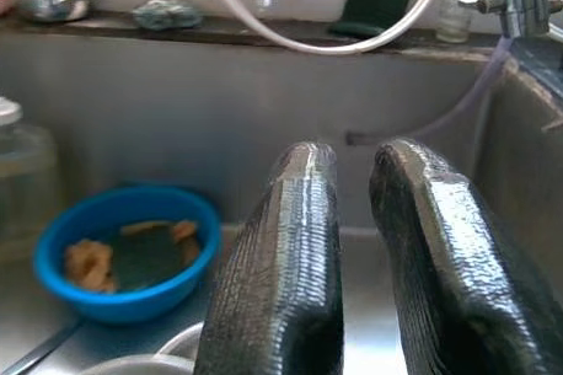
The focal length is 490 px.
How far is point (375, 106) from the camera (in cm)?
49.3
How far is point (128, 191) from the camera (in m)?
0.508
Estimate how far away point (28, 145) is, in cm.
44.9
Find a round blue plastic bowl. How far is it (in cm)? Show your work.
Pixel: (113, 209)
Endpoints: (80, 313), (174, 188)
Span in pixels = sqrt((174 - 80)^2 + (313 - 188)^2) = 156 px
Real span: about 14.9 cm
Distance from the camera = focal length * real span / span in pixels = 490 * 14.9 / 156 = 46.8 cm
